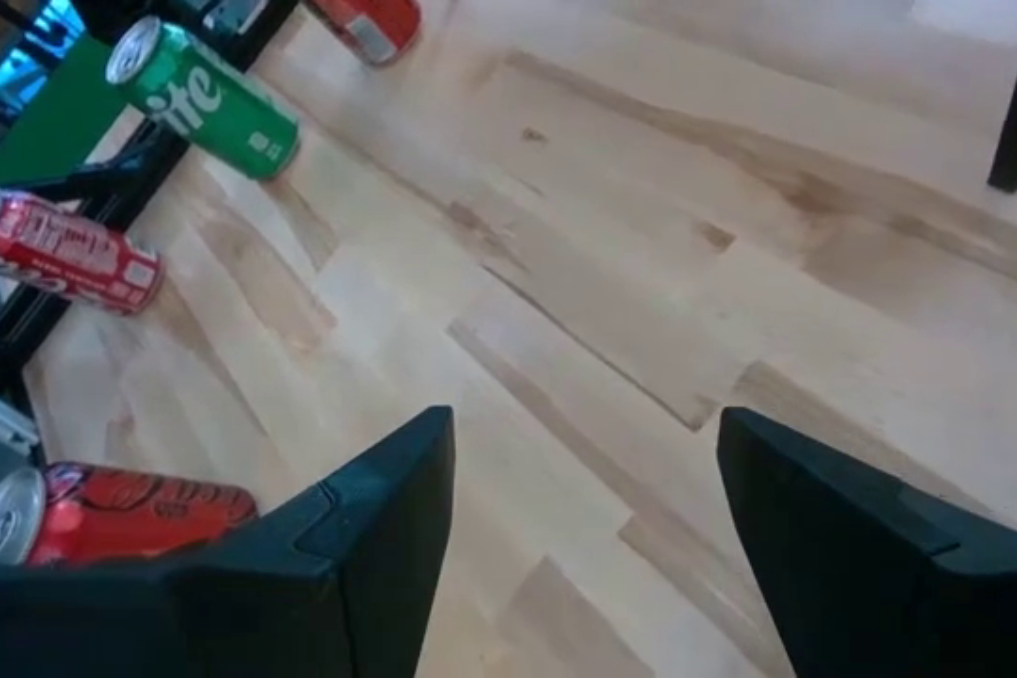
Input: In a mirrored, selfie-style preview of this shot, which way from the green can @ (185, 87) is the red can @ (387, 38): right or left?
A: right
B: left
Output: B: left
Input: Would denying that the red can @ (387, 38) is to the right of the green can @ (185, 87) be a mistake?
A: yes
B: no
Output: A: yes
